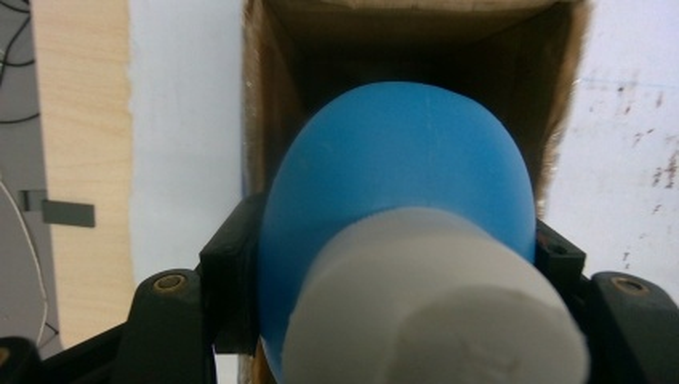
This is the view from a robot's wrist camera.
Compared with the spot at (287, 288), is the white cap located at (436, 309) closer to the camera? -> yes
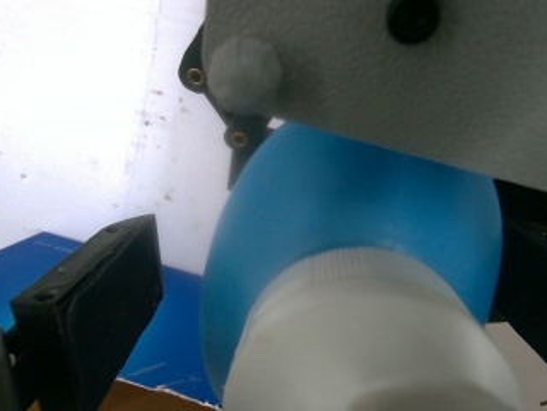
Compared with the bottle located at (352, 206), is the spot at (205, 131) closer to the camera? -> no
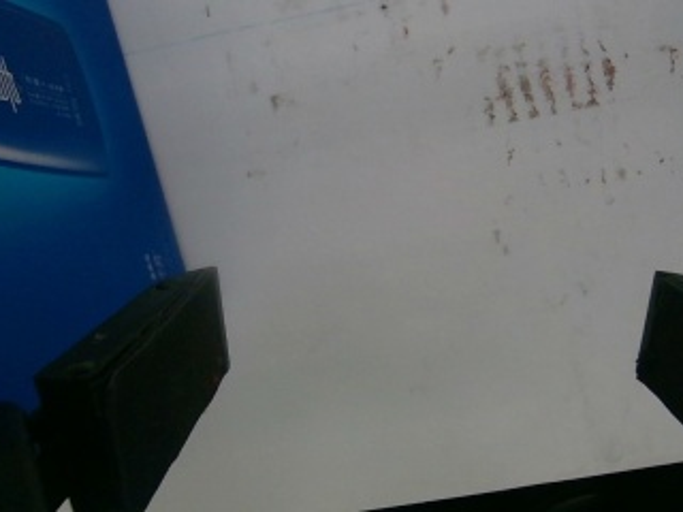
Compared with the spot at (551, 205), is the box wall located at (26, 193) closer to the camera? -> yes
